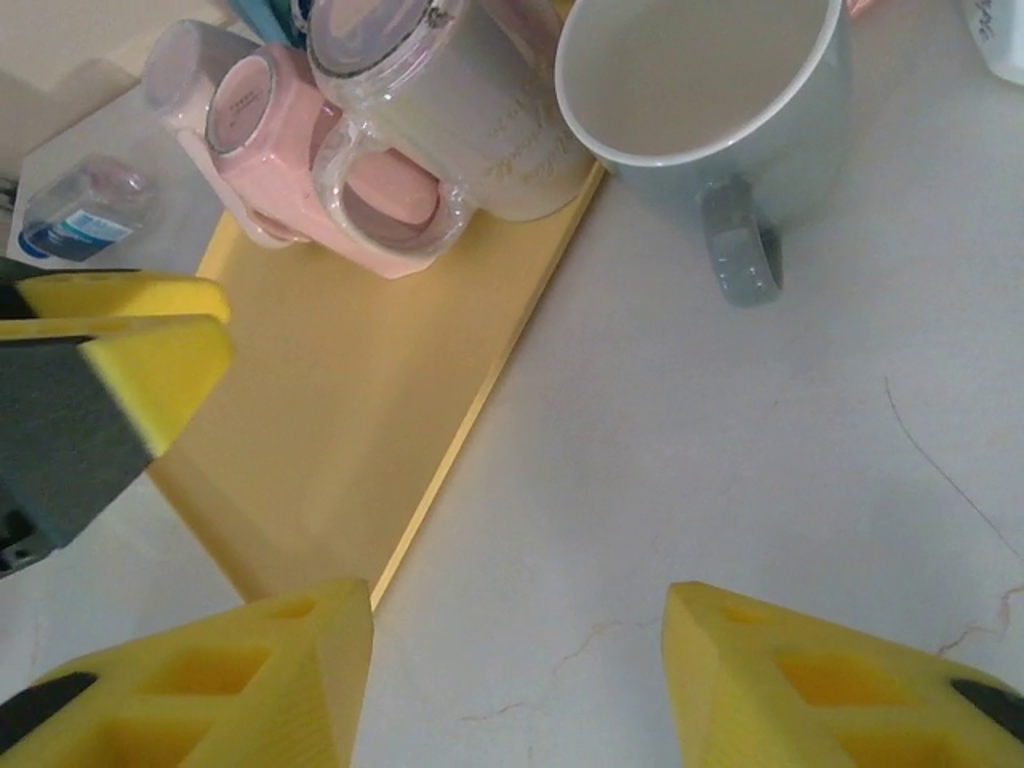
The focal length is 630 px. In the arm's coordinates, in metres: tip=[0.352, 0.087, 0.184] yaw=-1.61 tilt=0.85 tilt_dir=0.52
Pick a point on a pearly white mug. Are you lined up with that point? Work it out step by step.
Pearly white mug: pixel (434, 96)
Going straight down, the gripper lands at: (748, 561)
Gap right in the image ≈ -0.077 m
Gap up in the image ≈ 0.162 m
Image right, in the arm's axes = (cos(yaw), sin(yaw)) = (cos(-1.61), sin(-1.61)) = (-0.039, -0.999)
Image up, in the arm's axes = (-sin(yaw), cos(yaw)) = (0.999, -0.039)
Move = gap right × image right + gap up × image up = -0.077 × (-0.039, -0.999) + 0.162 × (0.999, -0.039) = (0.165, 0.071) m
Target = tip + move = (0.352, 0.087) + (0.165, 0.071) = (0.517, 0.158) m
Distance to move = √(0.165² + 0.071²) = 0.180 m
Lined up (within 0.02 m)? 0.180 ≥ 0.02, so no
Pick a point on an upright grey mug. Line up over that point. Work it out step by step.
Upright grey mug: pixel (704, 96)
Going straight down, the gripper lands at: (748, 561)
Gap right in the image ≈ 0.015 m, ignoring height (the point only appears left of the landing spot because of the viewpoint)
Gap up in the image ≈ 0.134 m
Image right, in the arm's axes = (cos(yaw), sin(yaw)) = (cos(-1.61), sin(-1.61)) = (-0.039, -0.999)
Image up, in the arm's axes = (-sin(yaw), cos(yaw)) = (0.999, -0.039)
Move = gap right × image right + gap up × image up = 0.015 × (-0.039, -0.999) + 0.134 × (0.999, -0.039) = (0.133, -0.020) m
Target = tip + move = (0.352, 0.087) + (0.133, -0.020) = (0.485, 0.067) m
Distance to move = √(0.133² + (-0.020)²) = 0.134 m
Already lined up (within 0.02 m)? 0.134 ≥ 0.02, so no
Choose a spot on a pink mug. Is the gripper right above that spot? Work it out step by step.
Pink mug: pixel (274, 130)
Going straight down, the gripper lands at: (748, 561)
Gap right in the image ≈ -0.153 m
Gap up in the image ≈ 0.169 m
Image right, in the arm's axes = (cos(yaw), sin(yaw)) = (cos(-1.61), sin(-1.61)) = (-0.039, -0.999)
Image up, in the arm's axes = (-sin(yaw), cos(yaw)) = (0.999, -0.039)
Move = gap right × image right + gap up × image up = -0.153 × (-0.039, -0.999) + 0.169 × (0.999, -0.039) = (0.175, 0.146) m
Target = tip + move = (0.352, 0.087) + (0.175, 0.146) = (0.527, 0.233) m
Distance to move = √(0.175² + 0.146²) = 0.228 m
Lined up (within 0.02 m)? 0.228 ≥ 0.02, so no
